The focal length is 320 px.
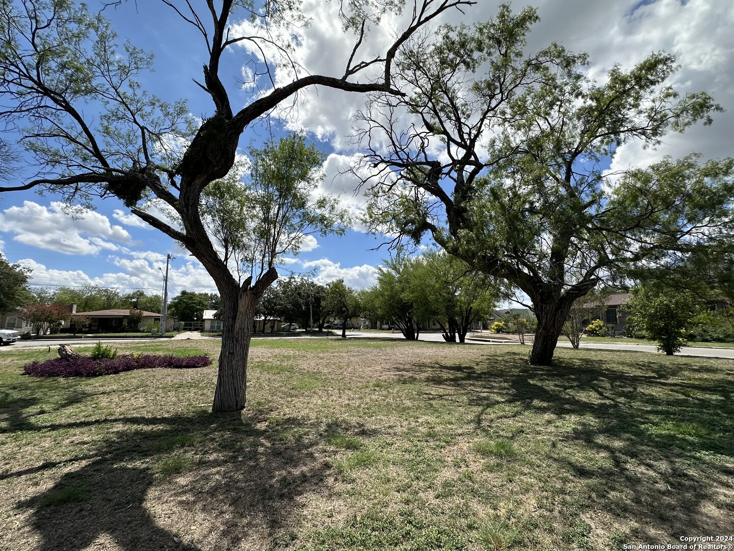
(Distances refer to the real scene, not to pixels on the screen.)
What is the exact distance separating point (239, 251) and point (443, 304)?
1999 centimetres

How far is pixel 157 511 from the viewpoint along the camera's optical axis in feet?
9.10

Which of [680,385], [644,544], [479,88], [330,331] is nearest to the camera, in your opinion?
[644,544]

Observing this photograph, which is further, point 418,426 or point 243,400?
point 243,400

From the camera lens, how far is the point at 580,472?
3412mm

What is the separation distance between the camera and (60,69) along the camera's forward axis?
6164 millimetres

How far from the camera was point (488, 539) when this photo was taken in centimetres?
238

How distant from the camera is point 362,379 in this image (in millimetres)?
8867

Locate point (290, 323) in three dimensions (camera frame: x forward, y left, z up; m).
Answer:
(51.22, 12.17, -7.64)

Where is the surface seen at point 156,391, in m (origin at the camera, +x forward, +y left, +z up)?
(7.55, 4.93, -2.70)

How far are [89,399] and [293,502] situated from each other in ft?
21.1

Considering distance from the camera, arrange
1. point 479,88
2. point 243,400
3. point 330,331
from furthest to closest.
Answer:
point 330,331 → point 479,88 → point 243,400

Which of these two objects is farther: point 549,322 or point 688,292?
point 549,322

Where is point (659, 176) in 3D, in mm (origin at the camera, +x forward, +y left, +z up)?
(8078, -7325, 2480)

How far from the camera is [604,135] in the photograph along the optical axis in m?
10.8

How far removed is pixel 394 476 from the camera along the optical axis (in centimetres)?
335

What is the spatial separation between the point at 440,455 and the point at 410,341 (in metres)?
22.8

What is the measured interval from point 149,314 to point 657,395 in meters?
57.1

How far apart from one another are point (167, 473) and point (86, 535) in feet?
3.32

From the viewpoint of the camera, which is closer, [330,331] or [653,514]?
[653,514]

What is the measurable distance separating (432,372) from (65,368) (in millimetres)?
11172

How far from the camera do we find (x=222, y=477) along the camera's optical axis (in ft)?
11.1

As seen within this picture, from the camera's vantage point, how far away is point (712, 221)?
7266 mm
